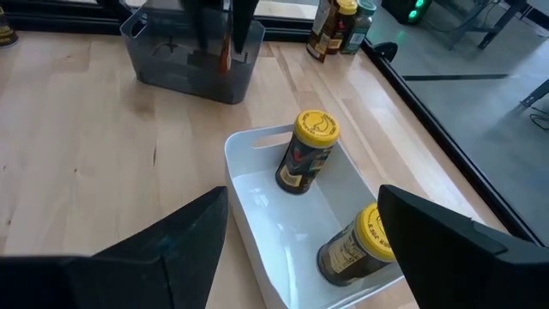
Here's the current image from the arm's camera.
If this picture were rotated 90 degrees clockwise, which of the thin orange strip @ (225, 53) or the jars @ (308, 149) would be further left?
the jars
If the arm picks up objects in order from the right of the image to the left, which does it grab first, the thin orange strip @ (225, 53) or the jars @ (308, 149)?
the jars
If the picture were rotated 90 degrees to the right, would the thin orange strip @ (225, 53) sit below or above the jars @ (308, 149)?
above
